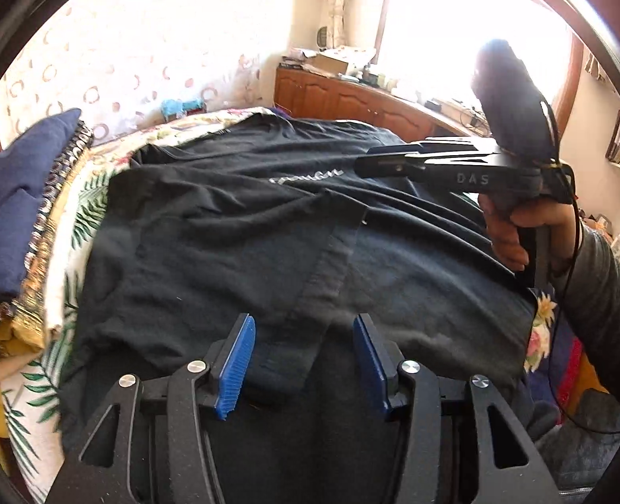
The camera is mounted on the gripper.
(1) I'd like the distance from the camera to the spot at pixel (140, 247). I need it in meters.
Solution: Close to 0.158 m.
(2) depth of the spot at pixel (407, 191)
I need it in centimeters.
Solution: Estimated at 27.8 cm.
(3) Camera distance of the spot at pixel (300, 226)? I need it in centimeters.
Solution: Around 20.6 cm.
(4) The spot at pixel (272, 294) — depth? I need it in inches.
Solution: Depth: 6.2 in.
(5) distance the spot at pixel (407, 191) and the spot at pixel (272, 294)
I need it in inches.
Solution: They're about 8.4 in apart.
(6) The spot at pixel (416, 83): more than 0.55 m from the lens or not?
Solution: yes
